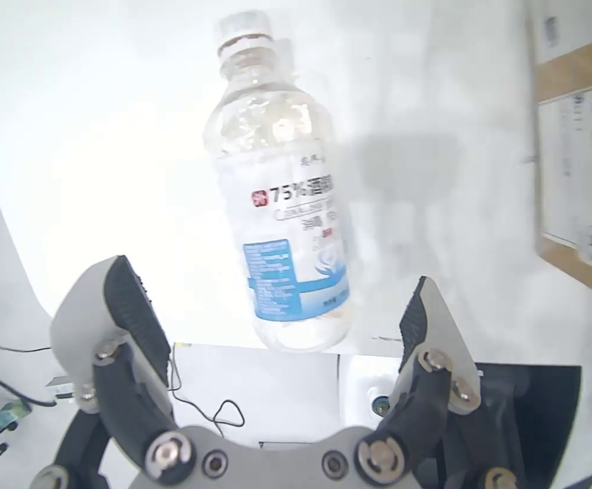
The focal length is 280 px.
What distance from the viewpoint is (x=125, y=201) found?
8.77 inches

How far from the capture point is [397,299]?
8.39 inches

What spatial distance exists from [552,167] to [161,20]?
9.85 inches

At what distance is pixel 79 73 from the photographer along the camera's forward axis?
0.198 m

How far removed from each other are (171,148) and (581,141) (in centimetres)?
23.5

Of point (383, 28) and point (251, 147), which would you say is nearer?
point (251, 147)

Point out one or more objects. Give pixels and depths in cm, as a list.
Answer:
- table [86, 99]: 20.3 cm

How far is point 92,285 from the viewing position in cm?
9.3

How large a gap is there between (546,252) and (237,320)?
0.224 meters

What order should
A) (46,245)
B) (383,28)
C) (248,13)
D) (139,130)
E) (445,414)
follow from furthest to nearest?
(46,245), (139,130), (383,28), (248,13), (445,414)

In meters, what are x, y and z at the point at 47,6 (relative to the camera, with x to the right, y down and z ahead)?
(-0.179, -0.174, 0.186)

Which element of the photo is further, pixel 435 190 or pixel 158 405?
pixel 435 190

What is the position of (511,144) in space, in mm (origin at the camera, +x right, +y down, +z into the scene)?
(128, -59, 173)

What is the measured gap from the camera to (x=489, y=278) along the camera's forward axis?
0.198 m

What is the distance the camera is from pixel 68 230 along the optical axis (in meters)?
0.241

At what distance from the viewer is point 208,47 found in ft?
0.596

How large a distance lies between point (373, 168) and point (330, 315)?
9.9 cm

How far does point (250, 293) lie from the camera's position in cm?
16.2
